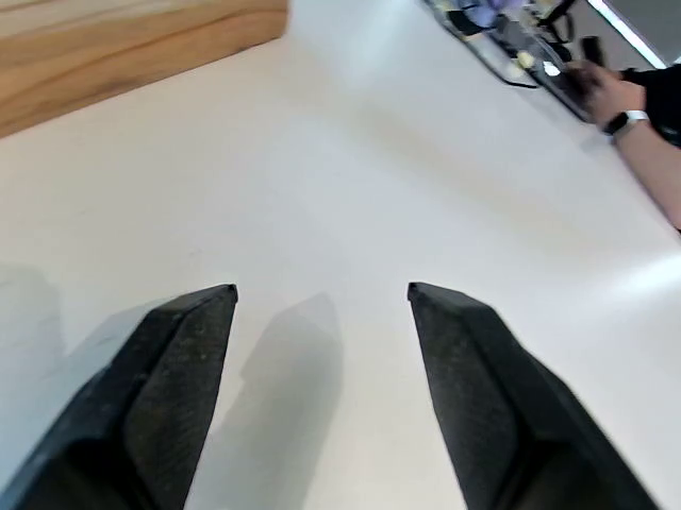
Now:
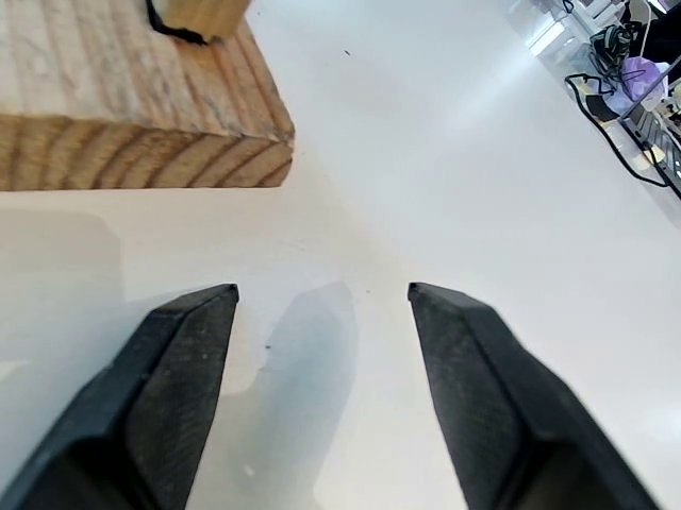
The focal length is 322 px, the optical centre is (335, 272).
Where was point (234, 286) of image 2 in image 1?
on the gripper
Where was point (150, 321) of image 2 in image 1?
on the gripper
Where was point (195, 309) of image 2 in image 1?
on the gripper
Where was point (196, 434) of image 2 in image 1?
on the gripper
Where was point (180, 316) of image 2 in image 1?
on the gripper
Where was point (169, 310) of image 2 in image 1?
on the gripper
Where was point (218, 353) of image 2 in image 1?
on the gripper
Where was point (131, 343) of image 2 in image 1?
on the gripper
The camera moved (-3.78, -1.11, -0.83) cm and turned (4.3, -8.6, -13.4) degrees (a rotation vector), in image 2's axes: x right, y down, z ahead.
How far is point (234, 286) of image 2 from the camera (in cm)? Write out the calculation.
Same point in image 1: it moves with the camera, so can't triangulate
Depth ≈ 9.1 cm
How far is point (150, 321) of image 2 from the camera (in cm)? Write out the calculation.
Same point in image 1: it moves with the camera, so can't triangulate
Depth ≈ 6.8 cm
